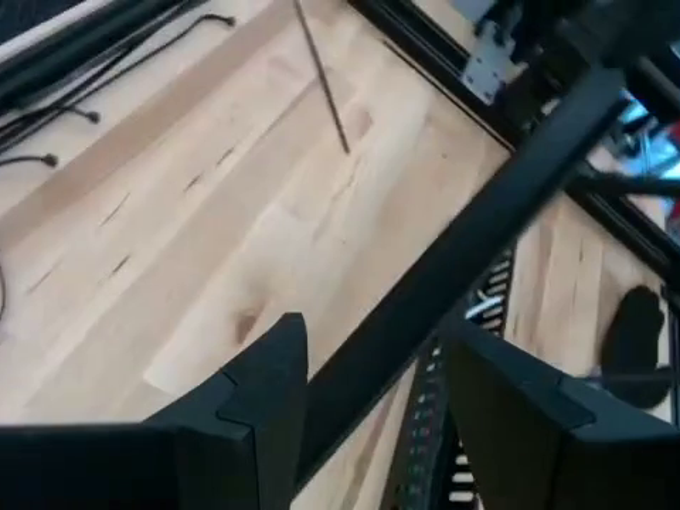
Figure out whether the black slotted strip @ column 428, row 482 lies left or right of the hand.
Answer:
Right
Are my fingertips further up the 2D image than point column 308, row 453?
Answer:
Yes
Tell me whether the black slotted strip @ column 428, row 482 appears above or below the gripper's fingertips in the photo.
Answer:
Below
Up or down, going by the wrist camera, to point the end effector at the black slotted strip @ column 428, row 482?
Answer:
Down
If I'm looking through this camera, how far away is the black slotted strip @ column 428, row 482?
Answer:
Around 0.348 m
